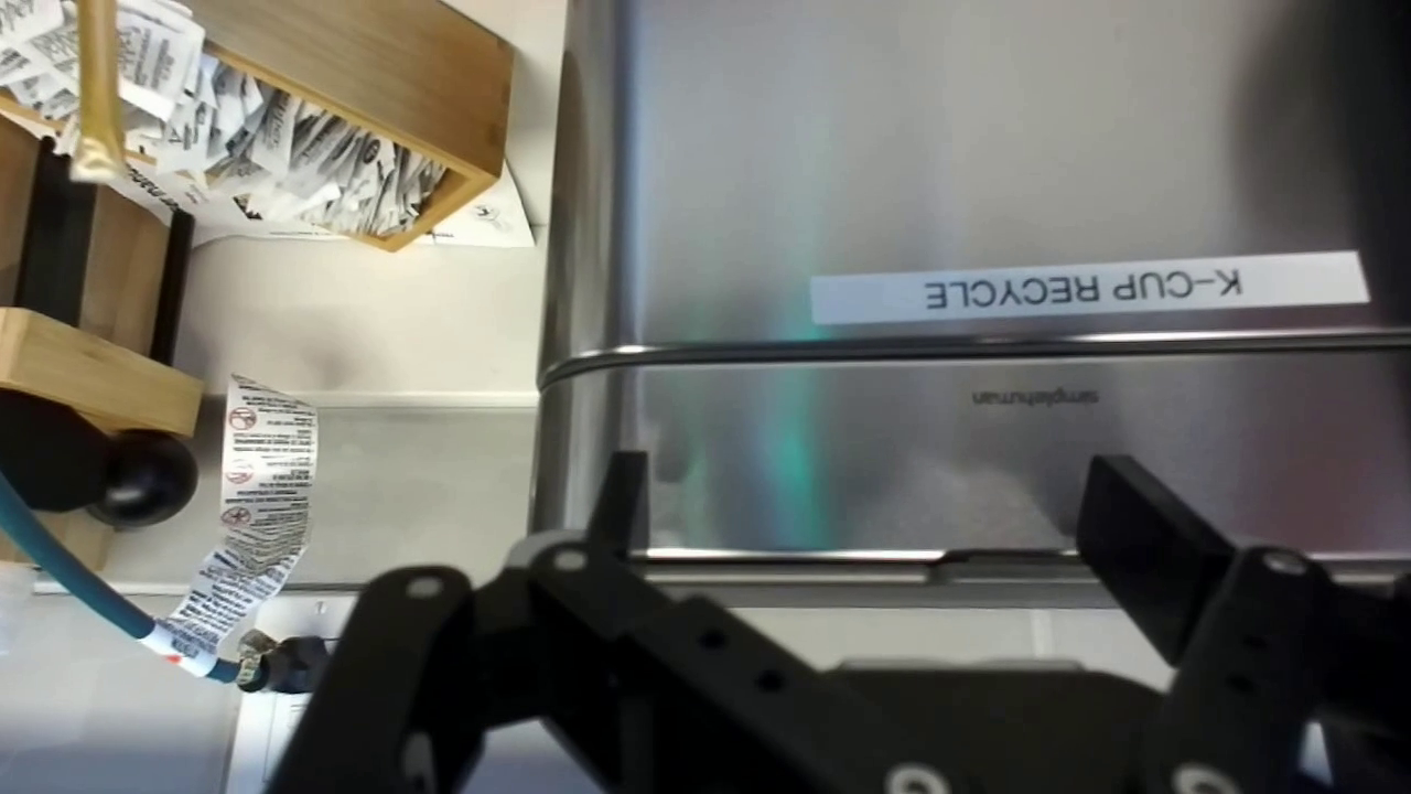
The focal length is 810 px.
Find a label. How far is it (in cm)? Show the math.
Pixel: (1285, 279)
Edges: (813, 300), (1362, 277)
Size in the image = √((1362 − 813)² + (300 − 277)²) = 549 px
Real size ≈ 12.1 cm
Depth = focal length × real size ÷ size in the image = 810 × 12.1 ÷ 549 = 17.9 cm
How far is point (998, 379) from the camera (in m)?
0.18
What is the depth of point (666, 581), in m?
0.18
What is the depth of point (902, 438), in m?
0.18
